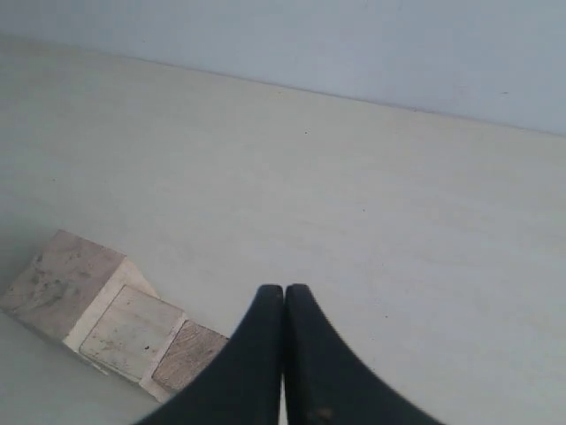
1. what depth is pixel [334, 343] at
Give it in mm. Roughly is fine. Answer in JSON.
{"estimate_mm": 86}
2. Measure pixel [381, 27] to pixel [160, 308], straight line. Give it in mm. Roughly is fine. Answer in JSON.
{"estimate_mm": 350}
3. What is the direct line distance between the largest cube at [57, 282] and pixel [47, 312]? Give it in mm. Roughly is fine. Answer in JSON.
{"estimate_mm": 23}
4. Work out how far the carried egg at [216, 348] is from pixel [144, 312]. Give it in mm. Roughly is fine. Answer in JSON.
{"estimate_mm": null}
